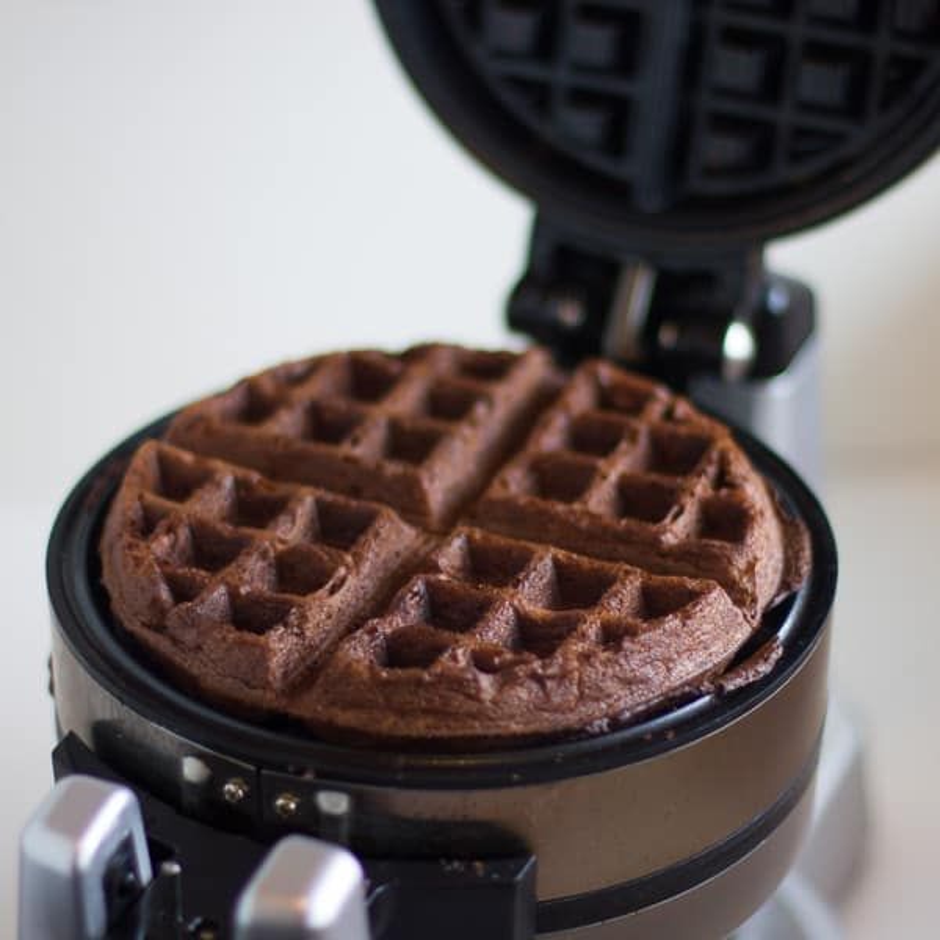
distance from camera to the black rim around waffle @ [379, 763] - 61.5 centimetres
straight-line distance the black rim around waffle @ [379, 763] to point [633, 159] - 27.8 centimetres
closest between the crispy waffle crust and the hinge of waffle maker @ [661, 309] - the crispy waffle crust
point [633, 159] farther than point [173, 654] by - 17.3 centimetres
